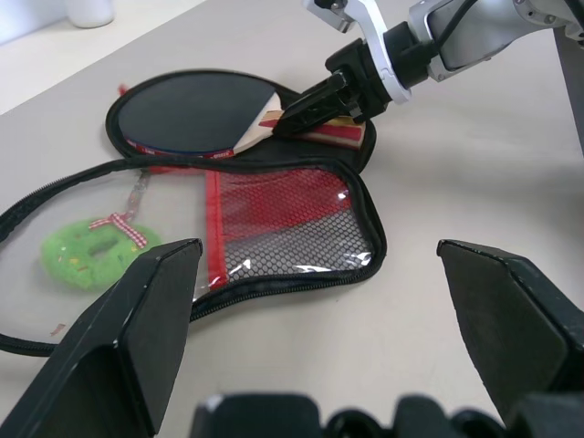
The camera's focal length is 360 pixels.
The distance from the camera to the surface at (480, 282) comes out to three inches.
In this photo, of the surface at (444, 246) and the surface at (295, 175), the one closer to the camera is the surface at (444, 246).
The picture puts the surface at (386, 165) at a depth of thirteen inches.
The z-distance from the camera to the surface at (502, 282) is three inches.
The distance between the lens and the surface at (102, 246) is nine inches.
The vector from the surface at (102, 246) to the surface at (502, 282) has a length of nine inches.
